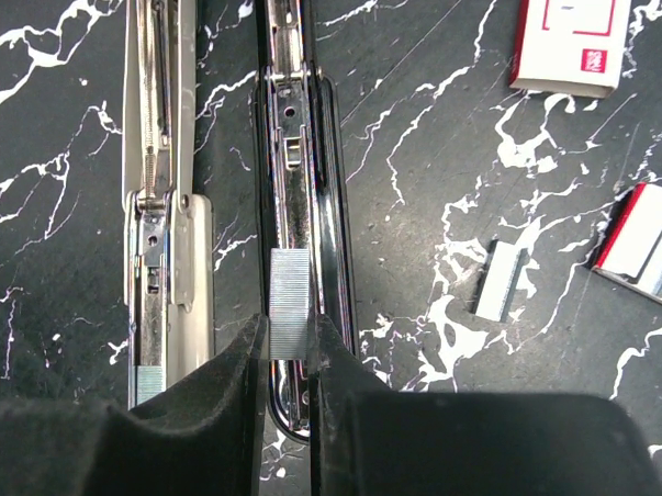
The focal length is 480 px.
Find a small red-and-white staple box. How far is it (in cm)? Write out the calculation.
Position in the image: (570, 30)
Edges: (517, 38), (623, 50)
Span in the image = sqrt((623 - 517)^2 + (50 - 38)^2) = 107 px
Physical span: about 4.1 cm
Depth = focal length * physical span / span in the image = 480 * 4.1 / 107 = 18.4 cm
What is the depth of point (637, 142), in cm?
19.5
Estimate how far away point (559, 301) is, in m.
0.20
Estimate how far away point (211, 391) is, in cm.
8.5
